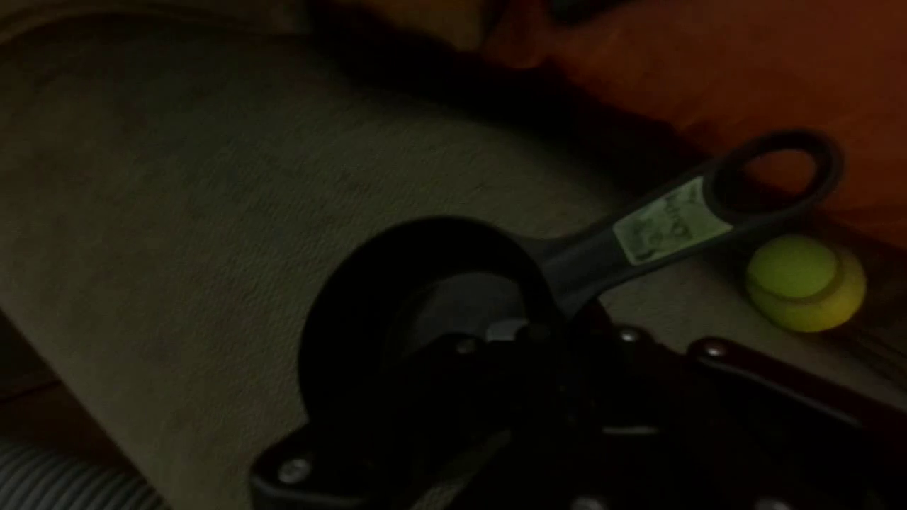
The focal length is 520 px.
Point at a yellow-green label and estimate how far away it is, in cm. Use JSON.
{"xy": [675, 222], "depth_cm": 13.7}
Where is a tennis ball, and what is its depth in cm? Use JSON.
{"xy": [804, 273], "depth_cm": 30.6}
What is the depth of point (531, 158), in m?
0.300
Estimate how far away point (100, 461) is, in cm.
51.6
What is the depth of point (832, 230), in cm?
31.3
